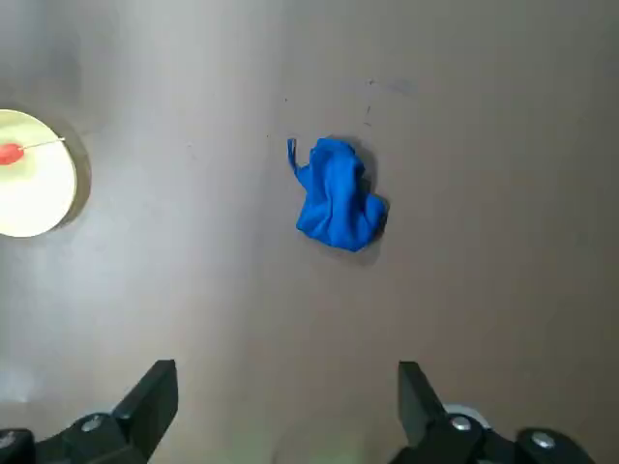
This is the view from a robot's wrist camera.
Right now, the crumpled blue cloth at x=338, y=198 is thirty-seven centimetres from the gripper tips.
